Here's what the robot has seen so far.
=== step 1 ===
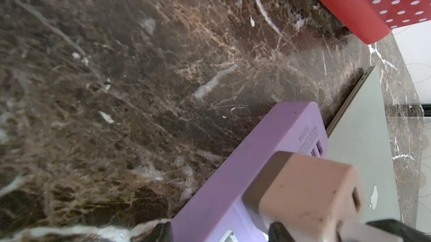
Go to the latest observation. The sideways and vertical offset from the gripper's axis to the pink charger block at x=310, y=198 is 4.1 cm to the right and 1.5 cm up.
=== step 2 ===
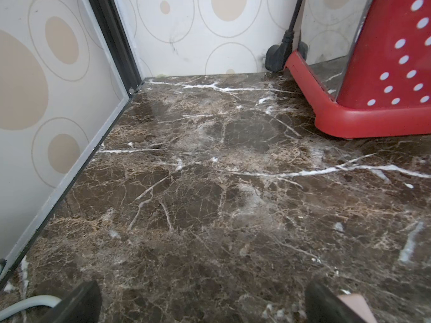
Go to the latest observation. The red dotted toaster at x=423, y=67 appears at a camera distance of 17.5 cm.
